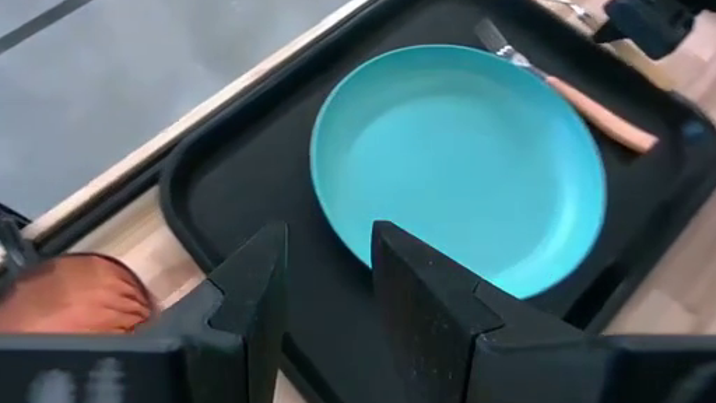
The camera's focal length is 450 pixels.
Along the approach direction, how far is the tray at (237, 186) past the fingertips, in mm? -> Something like 302 millimeters.
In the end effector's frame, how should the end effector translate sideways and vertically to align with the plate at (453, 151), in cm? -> Go 14.3 centimeters right and 8.2 centimeters down.
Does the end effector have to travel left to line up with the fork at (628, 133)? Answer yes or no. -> No
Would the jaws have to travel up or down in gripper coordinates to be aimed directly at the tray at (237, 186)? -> You'd move down.
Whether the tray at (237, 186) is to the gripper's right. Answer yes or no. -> No
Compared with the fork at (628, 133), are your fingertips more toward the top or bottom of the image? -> The fingertips are nearer the bottom of the image than the fork at (628, 133).
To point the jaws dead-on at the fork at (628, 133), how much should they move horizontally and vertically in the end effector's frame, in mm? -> Move 309 millimeters right and 63 millimeters down.
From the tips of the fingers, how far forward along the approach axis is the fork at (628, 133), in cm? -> 31.9 centimeters from the fingertips.
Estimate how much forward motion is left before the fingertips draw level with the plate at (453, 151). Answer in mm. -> 319 millimeters in the pointing direction.
